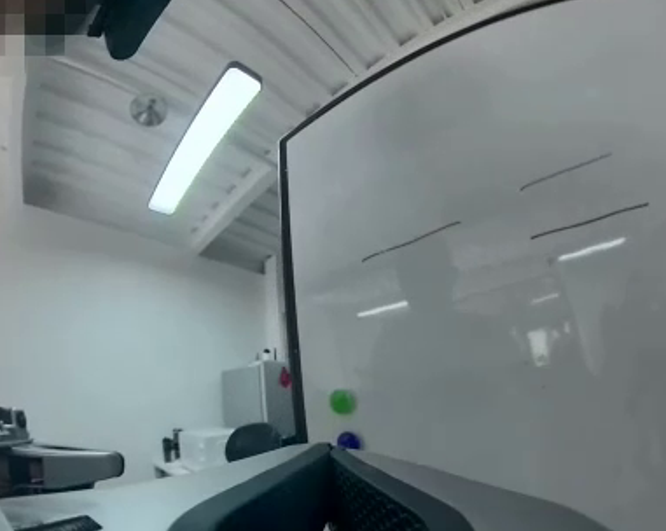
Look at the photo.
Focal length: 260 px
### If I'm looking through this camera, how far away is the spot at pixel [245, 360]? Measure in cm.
261.1

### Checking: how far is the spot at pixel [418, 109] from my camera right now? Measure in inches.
14.7

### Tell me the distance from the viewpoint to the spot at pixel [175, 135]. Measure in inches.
67.6

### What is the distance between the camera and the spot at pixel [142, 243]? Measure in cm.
230.5

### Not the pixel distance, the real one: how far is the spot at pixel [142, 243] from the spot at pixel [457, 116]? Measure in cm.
283.4

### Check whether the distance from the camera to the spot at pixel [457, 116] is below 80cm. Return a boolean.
true

